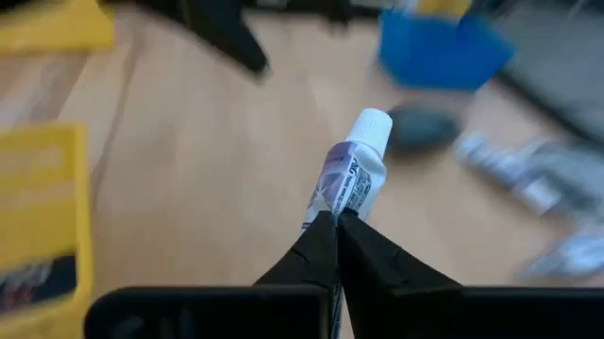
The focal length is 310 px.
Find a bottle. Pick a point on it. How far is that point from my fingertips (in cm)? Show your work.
Where the fingertips would meet: pixel (333, 222), depth ~ 10.9 cm
Bottle: pixel (502, 164), depth ~ 27.4 cm
Ahead = object depth - fingertip depth = 27.4 - 10.9 = 16.5 cm
Right of the fingertips ~ 17.0 cm
Down from the fingertips ~ -2.5 cm
Straight-line distance = sqrt(ahead**2 + right**2 + down**2) = sqrt(16.5**2 + 17.0**2 + (-2.5)**2) = 23.8 cm
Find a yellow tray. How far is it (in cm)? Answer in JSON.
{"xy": [44, 213], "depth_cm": 17.9}
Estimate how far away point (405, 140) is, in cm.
25.7
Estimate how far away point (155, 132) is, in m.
0.26
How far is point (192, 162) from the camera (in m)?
0.24
